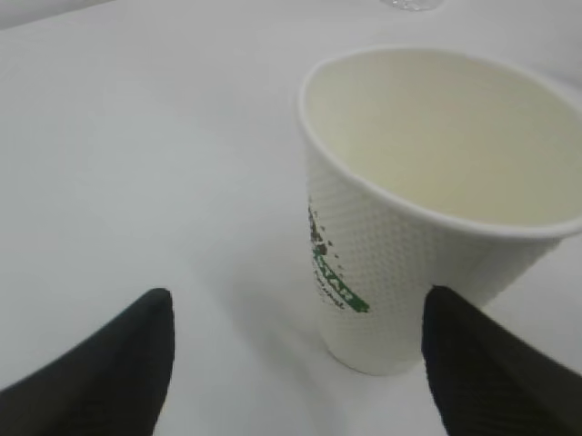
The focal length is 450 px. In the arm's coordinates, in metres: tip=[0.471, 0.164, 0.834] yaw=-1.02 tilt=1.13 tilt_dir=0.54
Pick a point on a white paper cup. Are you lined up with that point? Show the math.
White paper cup: pixel (428, 219)
Where the gripper would land, going straight down: (290, 426)
Gap right in the image ≈ 0.030 m
Gap up in the image ≈ 0.010 m
Image right, in the arm's axes = (cos(yaw), sin(yaw)) = (cos(-1.02), sin(-1.02)) = (0.523, -0.852)
Image up, in the arm's axes = (-sin(yaw), cos(yaw)) = (0.852, 0.523)
Move = gap right × image right + gap up × image up = 0.030 × (0.523, -0.852) + 0.010 × (0.852, 0.523) = (0.024, -0.020) m
New position = tip + move = (0.471, 0.164) + (0.024, -0.020) = (0.495, 0.144) m
Distance to move = √(0.024² + (-0.020)²) = 0.031 m
Lined up (within 0.02 m)? 0.031 ≥ 0.02, so no
